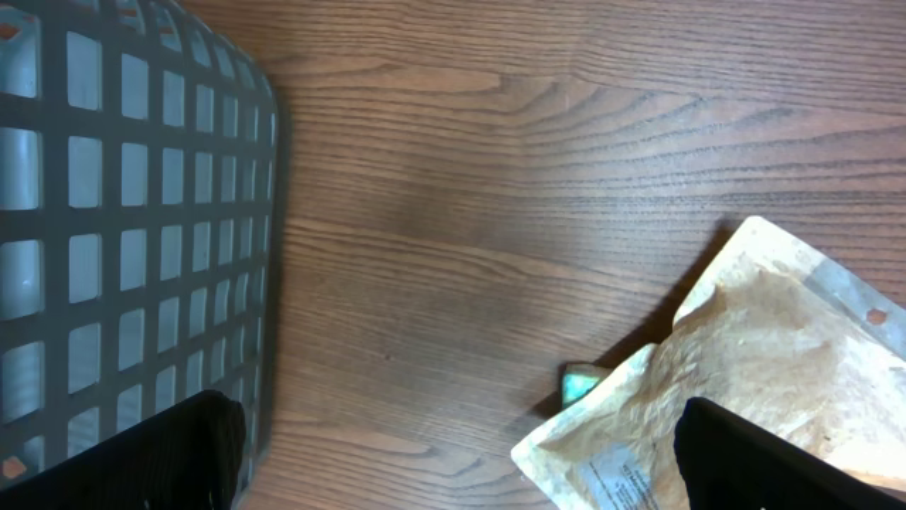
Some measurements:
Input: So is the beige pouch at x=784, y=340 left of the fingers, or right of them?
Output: right
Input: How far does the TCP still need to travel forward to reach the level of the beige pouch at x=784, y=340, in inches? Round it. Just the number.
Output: 5
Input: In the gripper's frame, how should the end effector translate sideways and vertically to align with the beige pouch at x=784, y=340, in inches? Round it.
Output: right 7; down 3
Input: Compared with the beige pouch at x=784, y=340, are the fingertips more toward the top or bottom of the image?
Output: bottom
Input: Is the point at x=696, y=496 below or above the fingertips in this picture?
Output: below
